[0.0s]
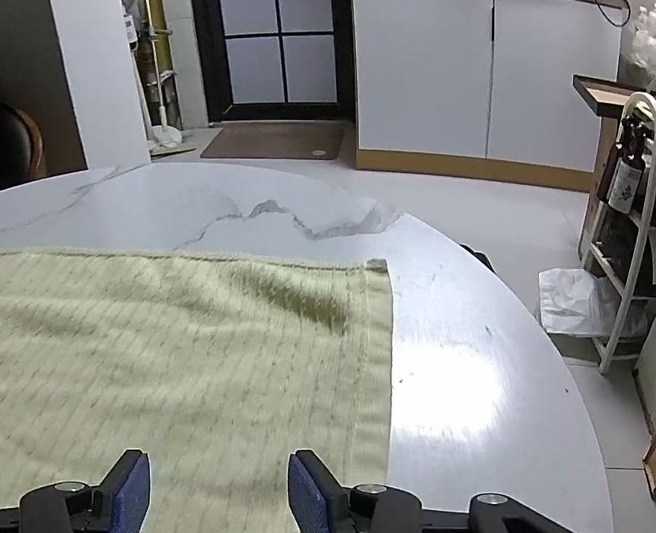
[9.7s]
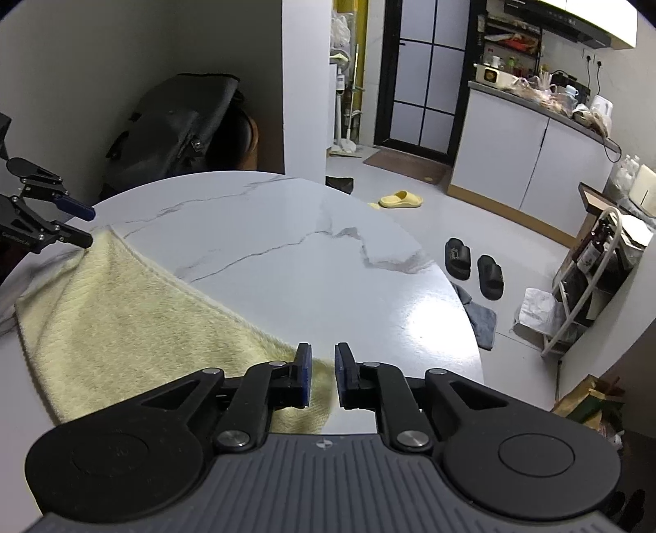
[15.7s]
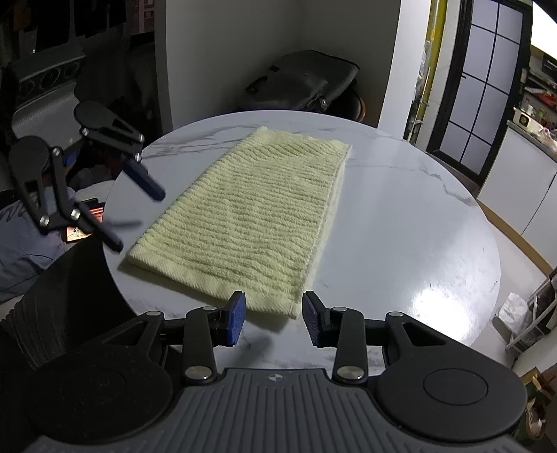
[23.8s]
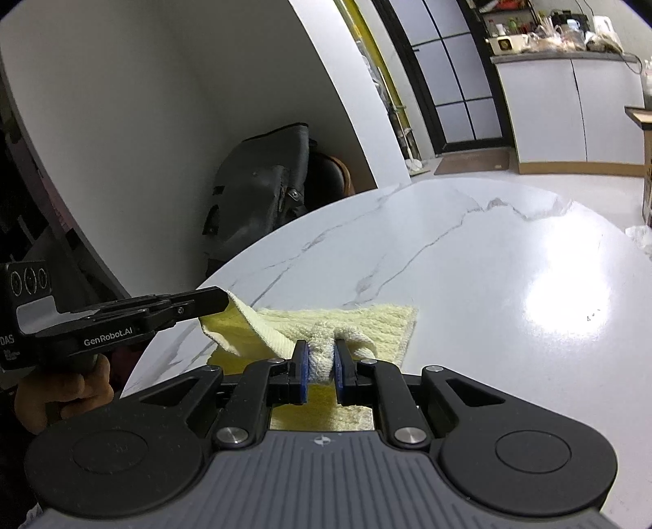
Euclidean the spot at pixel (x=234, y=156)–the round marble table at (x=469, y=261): 806 millimetres
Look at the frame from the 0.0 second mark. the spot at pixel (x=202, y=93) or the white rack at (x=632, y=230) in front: the white rack at (x=632, y=230)
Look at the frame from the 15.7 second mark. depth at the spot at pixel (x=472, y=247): 263 millimetres
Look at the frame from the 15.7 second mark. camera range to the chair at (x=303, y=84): 786 millimetres
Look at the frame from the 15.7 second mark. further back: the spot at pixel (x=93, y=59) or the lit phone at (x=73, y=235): the spot at pixel (x=93, y=59)
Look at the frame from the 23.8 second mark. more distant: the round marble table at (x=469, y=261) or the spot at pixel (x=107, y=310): the round marble table at (x=469, y=261)
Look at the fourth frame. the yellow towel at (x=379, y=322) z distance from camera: 228 millimetres
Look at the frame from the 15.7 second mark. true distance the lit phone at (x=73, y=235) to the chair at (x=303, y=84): 861 millimetres
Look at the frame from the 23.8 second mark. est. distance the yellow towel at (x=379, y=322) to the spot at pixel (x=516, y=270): 122 millimetres
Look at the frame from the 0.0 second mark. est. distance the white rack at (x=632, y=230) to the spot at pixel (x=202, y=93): 1980 millimetres
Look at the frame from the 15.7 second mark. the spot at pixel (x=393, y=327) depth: 77 millimetres
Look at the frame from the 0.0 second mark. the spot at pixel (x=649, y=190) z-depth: 1002 millimetres
